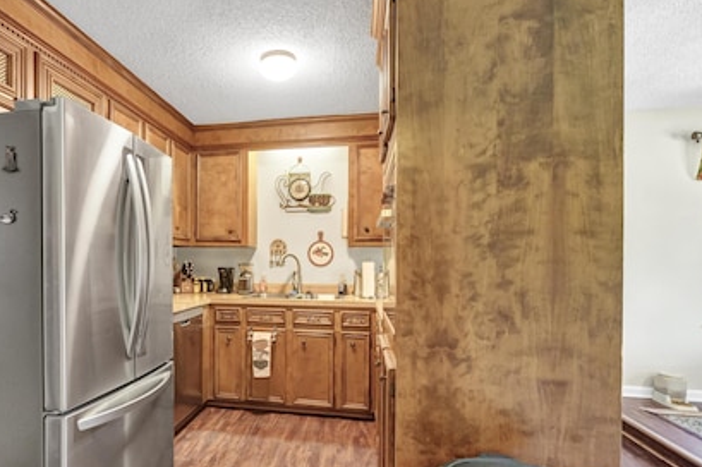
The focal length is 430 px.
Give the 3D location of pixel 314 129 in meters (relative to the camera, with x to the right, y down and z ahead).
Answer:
(-0.37, -0.93, 4.06)

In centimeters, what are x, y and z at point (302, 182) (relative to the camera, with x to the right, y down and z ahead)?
(-51, -48, 432)

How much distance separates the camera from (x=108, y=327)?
61.7 inches

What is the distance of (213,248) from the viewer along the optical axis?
4.28 m

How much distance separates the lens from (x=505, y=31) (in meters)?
1.56

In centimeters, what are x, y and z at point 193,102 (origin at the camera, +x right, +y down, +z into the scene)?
(-132, -107, 351)

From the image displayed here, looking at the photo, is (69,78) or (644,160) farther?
(644,160)

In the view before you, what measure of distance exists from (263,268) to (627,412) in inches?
130

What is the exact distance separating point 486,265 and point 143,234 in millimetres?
1328

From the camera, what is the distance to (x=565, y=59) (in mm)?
1544

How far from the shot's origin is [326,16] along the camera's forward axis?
7.93 feet

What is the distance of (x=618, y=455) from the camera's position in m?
1.48

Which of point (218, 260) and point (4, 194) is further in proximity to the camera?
point (218, 260)

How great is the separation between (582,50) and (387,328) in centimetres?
135

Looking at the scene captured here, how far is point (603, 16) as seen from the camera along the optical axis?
1545 millimetres

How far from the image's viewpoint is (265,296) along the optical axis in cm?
415

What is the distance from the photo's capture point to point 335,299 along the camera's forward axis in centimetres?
371

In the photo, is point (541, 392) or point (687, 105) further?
point (687, 105)

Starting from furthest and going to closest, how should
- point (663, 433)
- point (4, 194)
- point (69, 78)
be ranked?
point (663, 433) → point (69, 78) → point (4, 194)

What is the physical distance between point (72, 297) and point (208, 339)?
233cm

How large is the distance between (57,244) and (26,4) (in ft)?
4.64

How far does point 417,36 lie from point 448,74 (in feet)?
0.54

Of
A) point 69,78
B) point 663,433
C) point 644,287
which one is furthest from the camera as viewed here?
point 644,287
